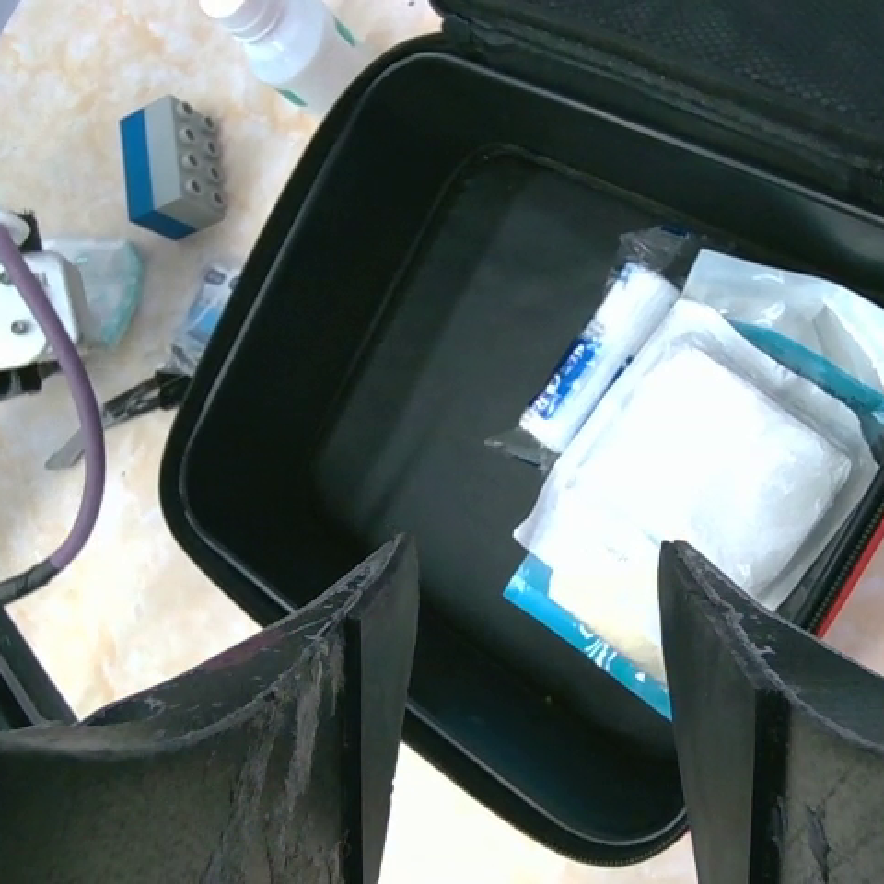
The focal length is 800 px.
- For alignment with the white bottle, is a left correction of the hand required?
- Yes
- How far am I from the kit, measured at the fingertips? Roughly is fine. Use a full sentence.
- Distance from the claw tips to the kit is estimated at 0.16m.
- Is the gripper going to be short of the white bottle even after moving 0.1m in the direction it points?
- Yes
